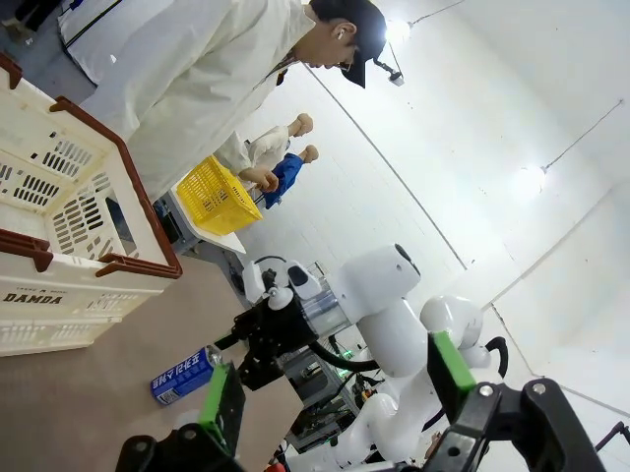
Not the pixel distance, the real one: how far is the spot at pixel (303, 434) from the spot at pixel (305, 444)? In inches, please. 3.9 in
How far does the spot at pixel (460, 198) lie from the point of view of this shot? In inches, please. 164.3 in
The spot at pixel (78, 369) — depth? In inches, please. 15.6 in
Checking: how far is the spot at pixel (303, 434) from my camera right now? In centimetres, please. 277.5 cm
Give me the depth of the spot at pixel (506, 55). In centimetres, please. 390.6 cm
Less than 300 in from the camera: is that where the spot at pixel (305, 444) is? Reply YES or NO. YES
